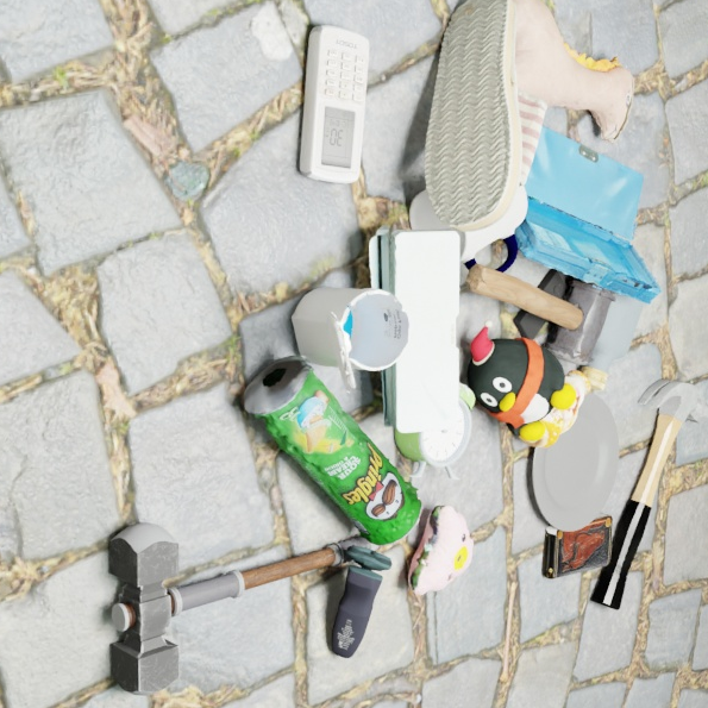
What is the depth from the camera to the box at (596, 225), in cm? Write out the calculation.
Edges: (517, 237), (659, 289)
Real span across the view ≈ 17.4 cm
Span in the image = √((659 - 517)² + (289 - 237)²) = 151 px
Focal length ≈ 1090 px
Depth = focal length × real span / span in the image = 1090 × 17.4 / 151 = 125.6 cm
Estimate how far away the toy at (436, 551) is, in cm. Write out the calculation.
Edges: (455, 508), (418, 595)
Real span across the view ≈ 10.6 cm
Span in the image = √((455 - 418)² + (595 - 508)²) = 95 px
Depth = focal length × real span / span in the image = 1090 × 10.6 / 95 = 121.6 cm
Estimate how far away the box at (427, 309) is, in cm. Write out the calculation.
Edges: (415, 231), (413, 433)
Real span across the view ≈ 20.1 cm
Span in the image = √((415 - 413)² + (433 - 231)²) = 202 px
Depth = focal length × real span / span in the image = 1090 × 20.1 / 202 = 108.5 cm
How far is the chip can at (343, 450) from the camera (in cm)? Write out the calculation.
Edges: (260, 368), (408, 532)
Real span across the view ≈ 21.3 cm
Span in the image = √((408 - 260)² + (532 - 368)²) = 221 px
Depth = focal length × real span / span in the image = 1090 × 21.3 / 221 = 105.1 cm
